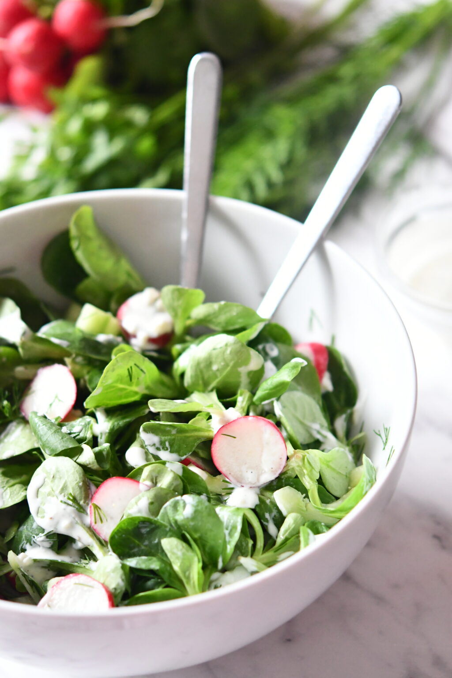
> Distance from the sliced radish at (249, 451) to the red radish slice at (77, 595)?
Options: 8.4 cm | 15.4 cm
8.4 cm
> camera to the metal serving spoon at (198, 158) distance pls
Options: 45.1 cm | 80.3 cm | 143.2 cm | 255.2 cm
45.1 cm
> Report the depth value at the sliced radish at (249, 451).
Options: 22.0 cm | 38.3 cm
38.3 cm
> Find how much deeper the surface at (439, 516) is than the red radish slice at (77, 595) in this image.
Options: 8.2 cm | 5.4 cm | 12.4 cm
8.2 cm
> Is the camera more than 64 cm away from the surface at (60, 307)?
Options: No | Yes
No
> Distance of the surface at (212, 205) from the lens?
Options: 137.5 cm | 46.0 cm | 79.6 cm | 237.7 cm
46.0 cm
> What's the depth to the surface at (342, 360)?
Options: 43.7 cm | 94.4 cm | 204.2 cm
43.7 cm
